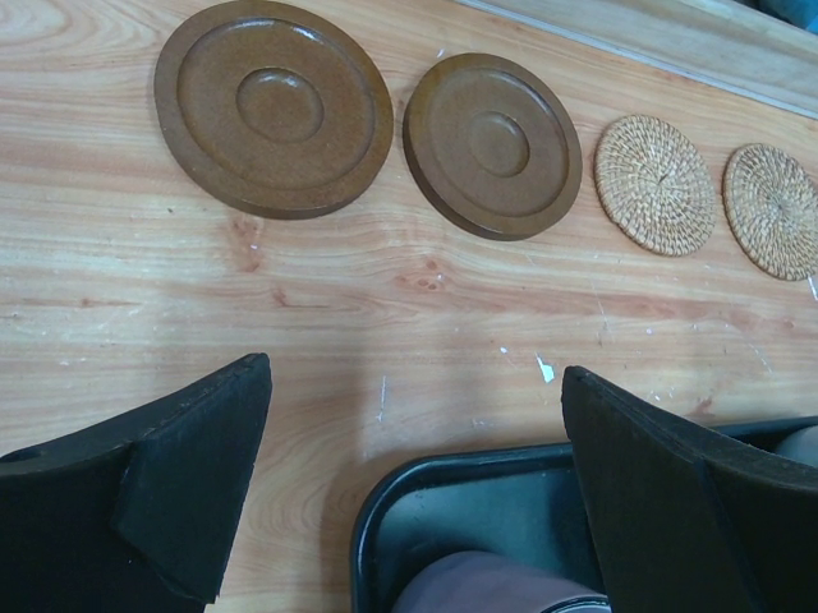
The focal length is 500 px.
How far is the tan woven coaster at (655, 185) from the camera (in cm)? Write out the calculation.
Actual size ≈ 9.6 cm
Opposite edges: (605, 135), (707, 237)
Size in the image = √((707 − 605)² + (237 − 135)²) = 144 px
Depth = focal length × actual size ÷ size in the image = 500 × 9.6 ÷ 144 = 33.3 cm
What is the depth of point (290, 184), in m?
0.228
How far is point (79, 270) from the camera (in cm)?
19.9
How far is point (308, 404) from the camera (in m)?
0.221
